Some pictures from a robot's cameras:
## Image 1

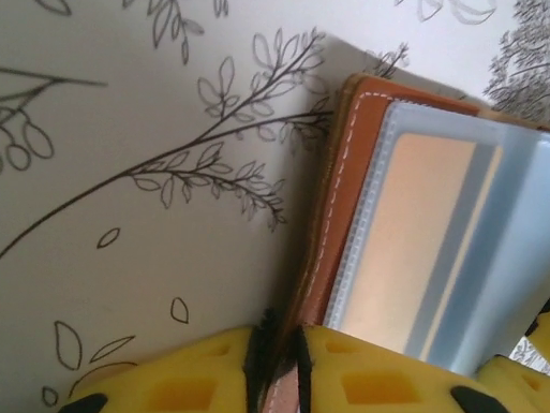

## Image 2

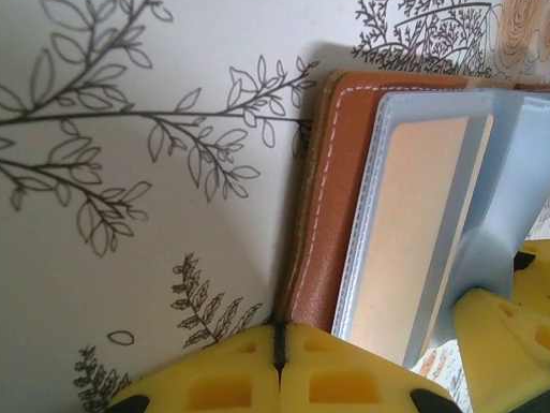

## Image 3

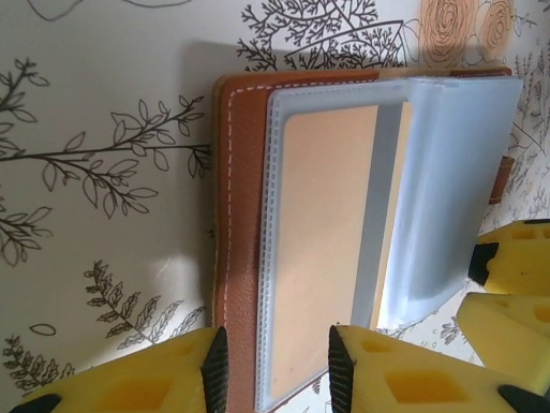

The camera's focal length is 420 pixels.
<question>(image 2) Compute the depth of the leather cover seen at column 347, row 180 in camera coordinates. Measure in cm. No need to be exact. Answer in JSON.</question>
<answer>{"result_cm": 8}</answer>
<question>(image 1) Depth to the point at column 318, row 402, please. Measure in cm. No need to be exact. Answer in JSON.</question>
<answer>{"result_cm": 6}</answer>
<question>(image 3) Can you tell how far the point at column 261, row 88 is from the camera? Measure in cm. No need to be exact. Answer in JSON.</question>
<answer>{"result_cm": 9}</answer>
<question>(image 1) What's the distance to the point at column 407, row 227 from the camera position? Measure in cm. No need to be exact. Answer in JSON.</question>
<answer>{"result_cm": 11}</answer>
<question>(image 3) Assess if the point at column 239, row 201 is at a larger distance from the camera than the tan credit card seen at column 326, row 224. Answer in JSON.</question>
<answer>{"result": false}</answer>
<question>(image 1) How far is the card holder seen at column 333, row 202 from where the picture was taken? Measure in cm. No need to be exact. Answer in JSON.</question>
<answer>{"result_cm": 8}</answer>
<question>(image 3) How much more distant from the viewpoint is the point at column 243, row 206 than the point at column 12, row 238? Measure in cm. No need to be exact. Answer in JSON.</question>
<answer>{"result_cm": 2}</answer>
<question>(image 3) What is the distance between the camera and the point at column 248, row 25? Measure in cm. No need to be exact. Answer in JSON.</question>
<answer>{"result_cm": 9}</answer>
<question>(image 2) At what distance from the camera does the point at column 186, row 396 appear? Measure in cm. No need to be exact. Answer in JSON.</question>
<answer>{"result_cm": 7}</answer>
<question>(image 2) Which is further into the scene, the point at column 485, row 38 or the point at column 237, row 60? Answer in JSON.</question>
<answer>{"result": "point at column 485, row 38"}</answer>
